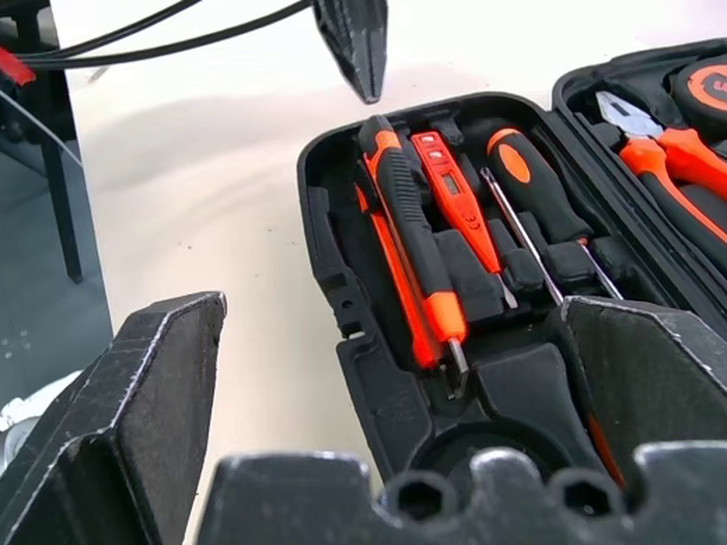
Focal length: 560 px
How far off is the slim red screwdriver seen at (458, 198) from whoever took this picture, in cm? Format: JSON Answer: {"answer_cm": 27.5}
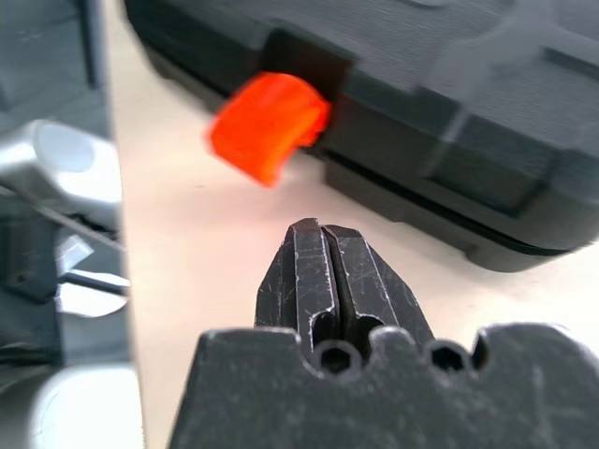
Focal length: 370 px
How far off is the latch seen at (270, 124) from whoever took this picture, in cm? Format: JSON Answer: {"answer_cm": 11.8}
